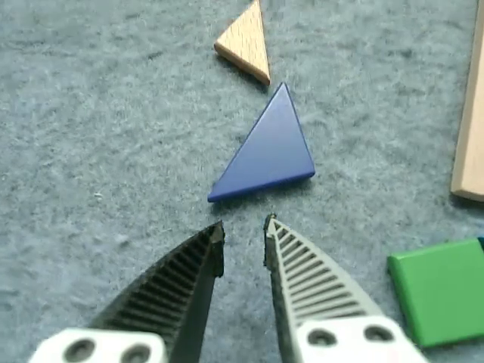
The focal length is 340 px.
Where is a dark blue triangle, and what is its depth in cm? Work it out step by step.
Position in the image: (271, 150)
Edge pixels: (244, 141), (302, 179)
Size in pixels = √((302 - 244)² + (179 - 141)²) = 69 px
Actual size ≈ 2.9 cm
Depth = focal length × actual size / size in pixels = 340 × 2.9 / 69 = 14.3 cm
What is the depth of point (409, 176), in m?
0.149
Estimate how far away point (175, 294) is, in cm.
9.2
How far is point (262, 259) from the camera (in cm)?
14.3
